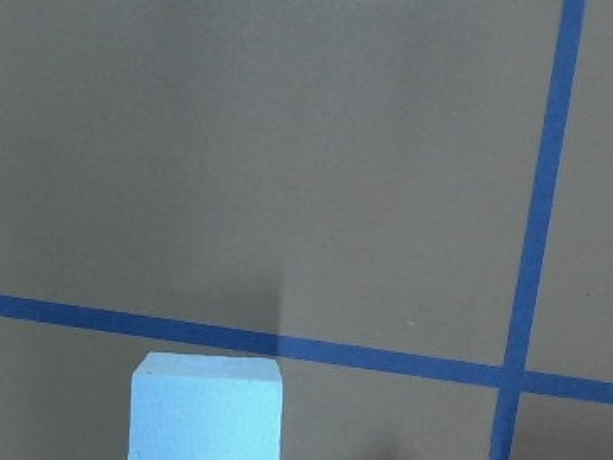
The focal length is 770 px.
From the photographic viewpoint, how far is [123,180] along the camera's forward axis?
352mm

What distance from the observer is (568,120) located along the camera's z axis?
36.6cm

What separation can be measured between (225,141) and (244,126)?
11 mm

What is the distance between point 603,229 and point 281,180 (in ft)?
0.487

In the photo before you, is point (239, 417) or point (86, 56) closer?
point (239, 417)

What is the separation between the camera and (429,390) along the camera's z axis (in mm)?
361

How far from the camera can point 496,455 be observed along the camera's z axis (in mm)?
363

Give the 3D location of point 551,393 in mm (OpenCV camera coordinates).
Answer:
(113, 76, 365)

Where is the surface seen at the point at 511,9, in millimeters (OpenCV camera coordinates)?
(91, -99, 364)

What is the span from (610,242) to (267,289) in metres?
0.157

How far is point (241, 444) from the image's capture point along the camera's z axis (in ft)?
0.826

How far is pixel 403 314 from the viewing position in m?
0.361

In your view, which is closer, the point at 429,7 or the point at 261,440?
the point at 261,440

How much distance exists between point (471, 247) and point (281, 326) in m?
0.094

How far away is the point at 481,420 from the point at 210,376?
0.518 ft

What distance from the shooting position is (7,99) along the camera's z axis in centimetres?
34.9

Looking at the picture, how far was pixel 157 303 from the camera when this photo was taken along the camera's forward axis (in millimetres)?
353

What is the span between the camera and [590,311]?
1.202 feet

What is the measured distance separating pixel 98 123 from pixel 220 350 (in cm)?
11.8

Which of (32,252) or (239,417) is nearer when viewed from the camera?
(239,417)

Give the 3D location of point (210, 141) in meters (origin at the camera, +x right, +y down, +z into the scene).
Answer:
(-0.044, -0.040, 0.355)
